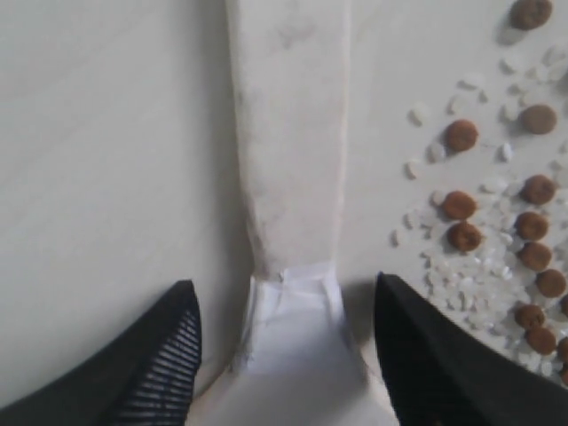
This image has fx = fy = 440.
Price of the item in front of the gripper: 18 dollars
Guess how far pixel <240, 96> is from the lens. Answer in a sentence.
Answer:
From the viewpoint of this photo, pixel <240, 96> is 9.6 cm away.
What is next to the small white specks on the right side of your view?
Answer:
Round brown spots are next to the small white specks.
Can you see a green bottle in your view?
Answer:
No, there is no green bottle in view.
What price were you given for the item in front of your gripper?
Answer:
18 dollars
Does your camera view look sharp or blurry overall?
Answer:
Blurry
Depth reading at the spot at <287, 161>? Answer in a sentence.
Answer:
Relative to the camera, the spot at <287, 161> sits at a depth of 10.0 cm.
